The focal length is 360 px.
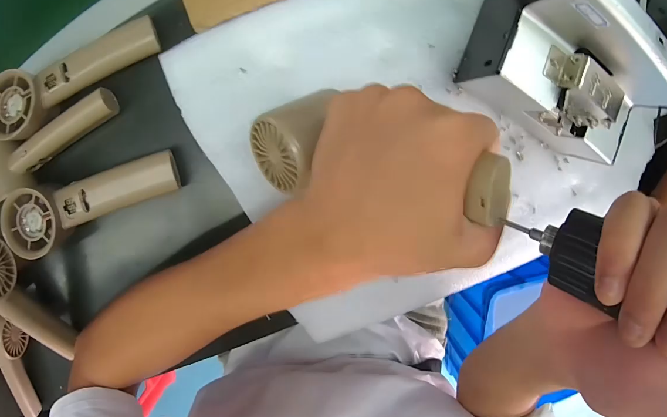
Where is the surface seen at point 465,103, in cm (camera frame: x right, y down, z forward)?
(10.6, -8.6, 27.0)

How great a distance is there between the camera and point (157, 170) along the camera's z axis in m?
0.257

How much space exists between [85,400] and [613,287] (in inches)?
11.71

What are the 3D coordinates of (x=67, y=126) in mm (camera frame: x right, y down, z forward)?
(-201, -69, 218)

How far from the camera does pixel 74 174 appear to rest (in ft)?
0.827

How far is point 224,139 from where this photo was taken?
0.854ft

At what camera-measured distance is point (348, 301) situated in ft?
0.964

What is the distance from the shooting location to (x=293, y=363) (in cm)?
37.3

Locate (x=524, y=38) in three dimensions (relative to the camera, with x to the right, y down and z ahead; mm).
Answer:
(124, -112, 192)

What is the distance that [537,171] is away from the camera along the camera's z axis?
0.943 feet

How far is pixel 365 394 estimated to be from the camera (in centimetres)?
29.0

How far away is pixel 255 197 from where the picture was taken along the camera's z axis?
268 millimetres

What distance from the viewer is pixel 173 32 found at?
9.26 inches

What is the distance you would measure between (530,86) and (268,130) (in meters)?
0.169

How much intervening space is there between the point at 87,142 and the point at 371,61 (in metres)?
0.239
